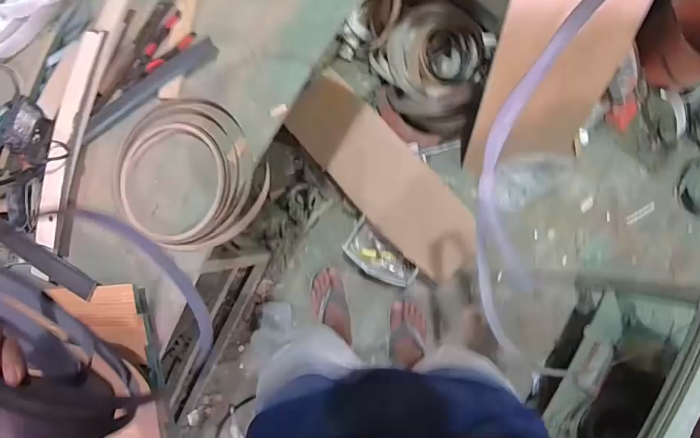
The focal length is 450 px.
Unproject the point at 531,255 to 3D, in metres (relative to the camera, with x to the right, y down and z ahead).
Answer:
(0.570, 0.128, 1.360)

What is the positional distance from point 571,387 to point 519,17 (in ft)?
3.123

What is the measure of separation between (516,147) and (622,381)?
2.497 ft

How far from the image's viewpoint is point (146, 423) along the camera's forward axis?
0.633 meters

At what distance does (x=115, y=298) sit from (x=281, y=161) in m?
0.854

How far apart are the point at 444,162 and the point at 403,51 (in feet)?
1.199

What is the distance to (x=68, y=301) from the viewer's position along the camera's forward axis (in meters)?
0.605

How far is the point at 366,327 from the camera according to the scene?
1.333m

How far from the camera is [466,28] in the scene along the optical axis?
124.9 centimetres

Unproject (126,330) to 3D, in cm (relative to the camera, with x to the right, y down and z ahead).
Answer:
(-34.5, 18.1, 62.7)

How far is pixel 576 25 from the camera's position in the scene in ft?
1.384

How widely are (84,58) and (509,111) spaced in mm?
726

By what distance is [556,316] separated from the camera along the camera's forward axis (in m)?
1.341

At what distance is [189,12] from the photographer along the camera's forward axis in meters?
0.732

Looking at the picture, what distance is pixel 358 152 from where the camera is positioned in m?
1.245

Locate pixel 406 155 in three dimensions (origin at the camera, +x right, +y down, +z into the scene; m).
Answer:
(0.158, -0.179, 1.264)

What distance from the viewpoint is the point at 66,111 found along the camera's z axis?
2.214ft
